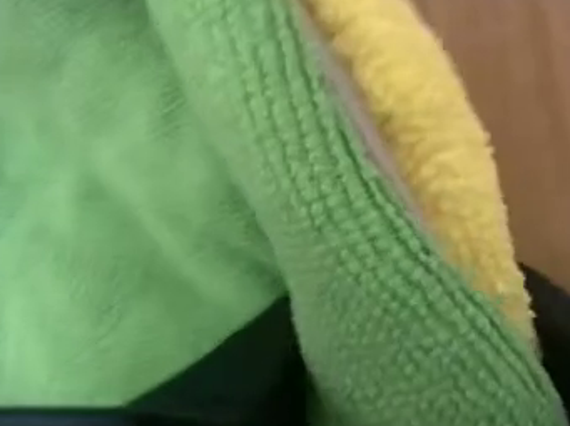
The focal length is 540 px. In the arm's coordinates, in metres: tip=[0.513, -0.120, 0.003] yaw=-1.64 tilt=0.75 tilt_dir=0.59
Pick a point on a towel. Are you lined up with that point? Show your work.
Towel: pixel (405, 323)
Spot straight below the gripper: (417, 303)
Offset right in the image ≈ 0.014 m, ignoring height (the point only appears left of the landing spot because of the viewpoint)
Offset up in the image ≈ -0.004 m
Image right, in the arm's axes = (cos(yaw), sin(yaw)) = (cos(-1.64), sin(-1.64)) = (-0.069, -0.998)
Image up, in the arm's axes = (-sin(yaw), cos(yaw)) = (0.998, -0.069)
Move = offset right · image right + offset up · image up = 0.014 · (-0.069, -0.998) + (-0.004) · (0.998, -0.069) = (-0.005, -0.014) m
New position = tip + move = (0.513, -0.120) + (-0.005, -0.014) = (0.508, -0.134) m
Length of the move = √((-0.005)² + (-0.014)²) = 0.015 m
Lined up (within 0.02 m)? 0.015 < 0.02, so yes
